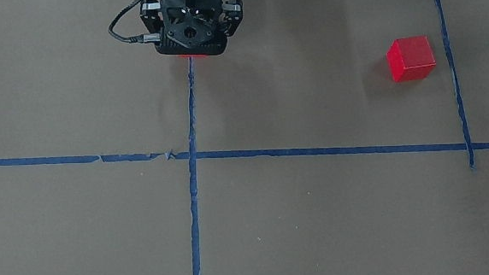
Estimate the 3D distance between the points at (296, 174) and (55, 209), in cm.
33.3
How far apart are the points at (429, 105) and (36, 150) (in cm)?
57.8
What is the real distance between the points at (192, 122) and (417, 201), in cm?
33.5
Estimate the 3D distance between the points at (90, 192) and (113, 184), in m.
0.03
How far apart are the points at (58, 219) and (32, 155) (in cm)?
10.0
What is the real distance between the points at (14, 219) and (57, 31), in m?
0.29
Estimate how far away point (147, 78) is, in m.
0.88
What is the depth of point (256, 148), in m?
0.84
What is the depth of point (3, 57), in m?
0.89
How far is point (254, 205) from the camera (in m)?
0.81
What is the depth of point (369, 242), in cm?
79.8
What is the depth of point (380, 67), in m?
0.91
